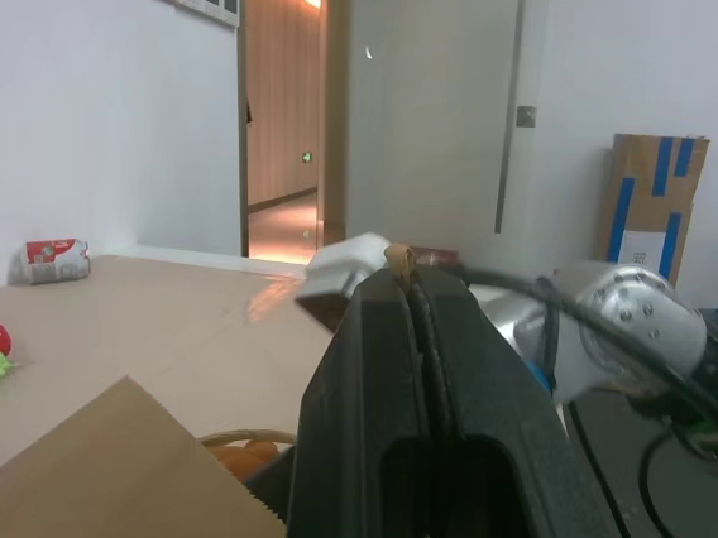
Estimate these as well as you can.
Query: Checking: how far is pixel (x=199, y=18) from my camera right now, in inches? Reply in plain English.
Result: The image puts pixel (x=199, y=18) at a depth of 41.7 inches.
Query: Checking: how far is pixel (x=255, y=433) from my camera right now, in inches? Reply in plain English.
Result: The image puts pixel (x=255, y=433) at a depth of 14.3 inches.
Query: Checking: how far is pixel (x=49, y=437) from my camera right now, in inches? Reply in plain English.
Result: The image puts pixel (x=49, y=437) at a depth of 6.4 inches.
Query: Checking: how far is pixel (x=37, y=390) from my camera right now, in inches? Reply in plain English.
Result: The image puts pixel (x=37, y=390) at a depth of 18.4 inches.
